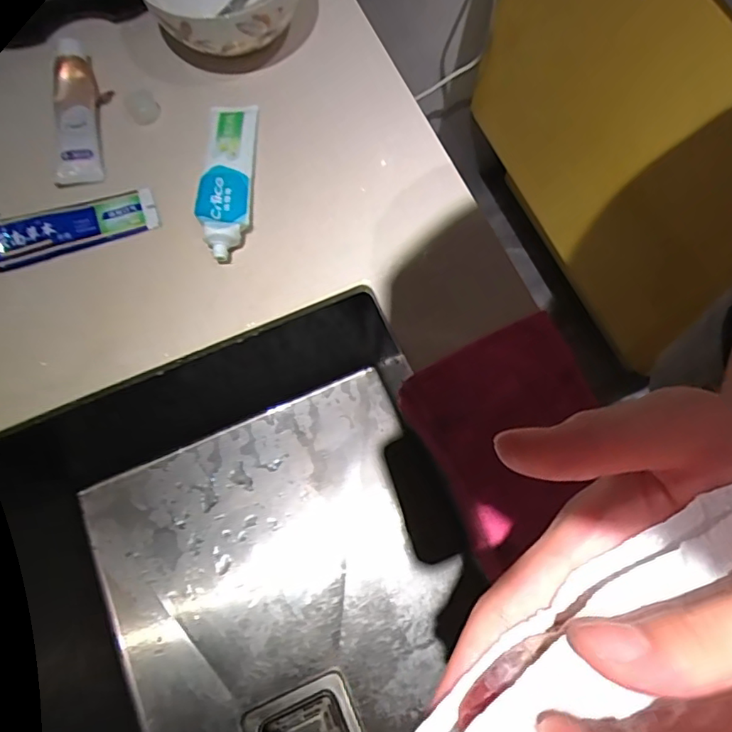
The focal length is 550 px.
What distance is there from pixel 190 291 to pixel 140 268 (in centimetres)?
4.9

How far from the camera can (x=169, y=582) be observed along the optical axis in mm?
613

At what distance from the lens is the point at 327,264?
47.1cm

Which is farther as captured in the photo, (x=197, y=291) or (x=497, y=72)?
(x=497, y=72)

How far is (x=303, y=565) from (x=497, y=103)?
974 mm

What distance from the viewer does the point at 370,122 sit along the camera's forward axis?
0.760 m

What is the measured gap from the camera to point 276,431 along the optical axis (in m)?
0.668

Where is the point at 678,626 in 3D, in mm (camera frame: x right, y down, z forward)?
(77, 64, 137)

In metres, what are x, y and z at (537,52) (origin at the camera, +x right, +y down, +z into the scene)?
(0.324, -0.592, 1.045)

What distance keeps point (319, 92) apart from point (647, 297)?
0.568m

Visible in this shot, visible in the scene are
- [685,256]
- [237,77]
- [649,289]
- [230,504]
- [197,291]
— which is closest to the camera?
[197,291]

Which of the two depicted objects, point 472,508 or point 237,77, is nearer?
point 472,508

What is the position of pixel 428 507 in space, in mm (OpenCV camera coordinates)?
(71, 160, 626)

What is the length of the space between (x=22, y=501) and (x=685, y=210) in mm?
864

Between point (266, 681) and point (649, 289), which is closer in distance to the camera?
point (266, 681)

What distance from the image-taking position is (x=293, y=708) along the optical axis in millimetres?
587

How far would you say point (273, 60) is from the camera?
567 millimetres

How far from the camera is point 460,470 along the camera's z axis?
415 mm

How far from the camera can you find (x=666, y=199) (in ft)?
2.340

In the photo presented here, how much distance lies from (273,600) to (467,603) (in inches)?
8.34

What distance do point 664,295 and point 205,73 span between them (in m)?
0.680

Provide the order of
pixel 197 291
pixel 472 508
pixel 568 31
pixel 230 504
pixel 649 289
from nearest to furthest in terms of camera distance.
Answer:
pixel 472 508
pixel 197 291
pixel 230 504
pixel 649 289
pixel 568 31

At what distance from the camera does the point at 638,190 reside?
74.8 centimetres
